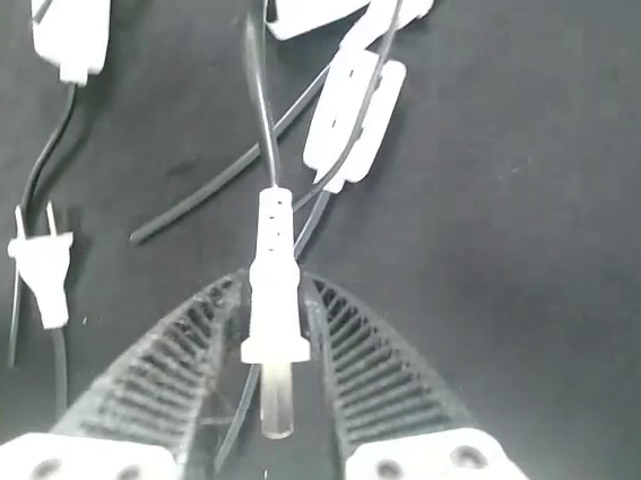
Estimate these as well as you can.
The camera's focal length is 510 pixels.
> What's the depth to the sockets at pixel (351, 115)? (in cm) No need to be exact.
About 21 centimeters.
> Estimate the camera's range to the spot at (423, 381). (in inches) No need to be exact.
4 inches or so.
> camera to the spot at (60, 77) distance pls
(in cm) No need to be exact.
The spot at (60, 77) sits about 21 centimeters away.
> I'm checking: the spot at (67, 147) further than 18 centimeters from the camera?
yes
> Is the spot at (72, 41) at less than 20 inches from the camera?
yes
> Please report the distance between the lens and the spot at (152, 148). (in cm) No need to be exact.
Maybe 23 centimeters.
